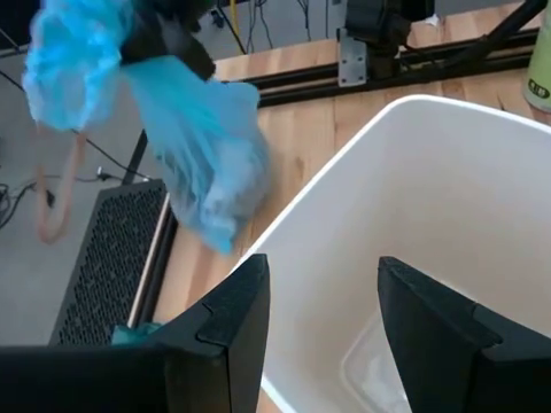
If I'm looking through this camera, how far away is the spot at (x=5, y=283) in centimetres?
180.9
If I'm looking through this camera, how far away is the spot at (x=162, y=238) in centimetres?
64.1
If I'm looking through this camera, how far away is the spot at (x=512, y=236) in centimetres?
30.7
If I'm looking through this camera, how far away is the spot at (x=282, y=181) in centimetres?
63.9
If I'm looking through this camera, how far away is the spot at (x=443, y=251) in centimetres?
40.1
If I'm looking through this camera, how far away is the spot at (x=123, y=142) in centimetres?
215.0
